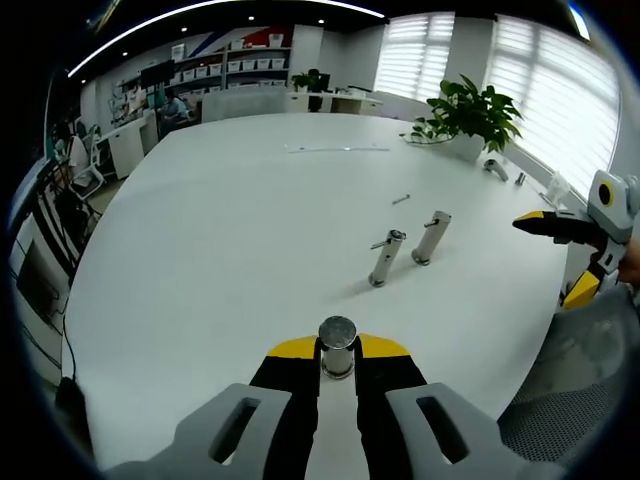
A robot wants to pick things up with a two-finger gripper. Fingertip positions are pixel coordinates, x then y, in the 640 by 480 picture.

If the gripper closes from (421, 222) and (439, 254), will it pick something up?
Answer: Yes

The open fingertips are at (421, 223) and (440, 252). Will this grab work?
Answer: Yes

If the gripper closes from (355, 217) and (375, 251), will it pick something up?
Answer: No

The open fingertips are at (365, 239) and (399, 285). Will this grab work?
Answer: Yes

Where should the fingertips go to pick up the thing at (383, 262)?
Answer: [[358, 248], [411, 270]]

